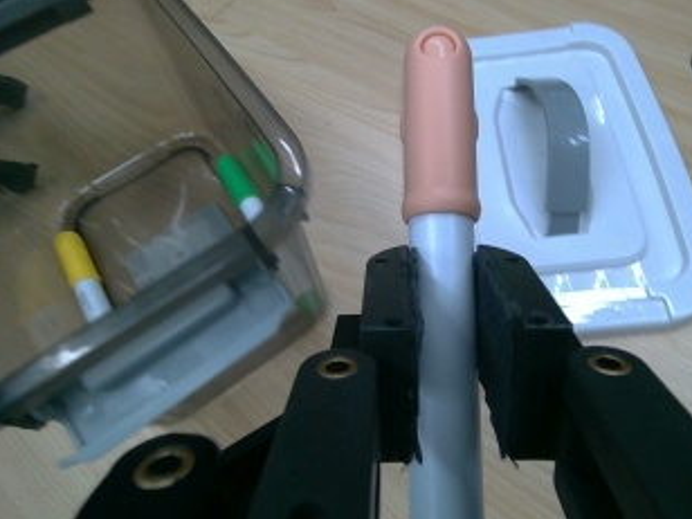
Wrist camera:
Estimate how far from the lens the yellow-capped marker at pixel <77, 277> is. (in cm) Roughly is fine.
approximately 30 centimetres
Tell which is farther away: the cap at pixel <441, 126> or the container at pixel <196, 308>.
the container
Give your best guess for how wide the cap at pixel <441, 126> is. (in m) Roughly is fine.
approximately 0.02 metres
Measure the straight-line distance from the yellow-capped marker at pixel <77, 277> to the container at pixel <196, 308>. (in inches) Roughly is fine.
approximately 7 inches
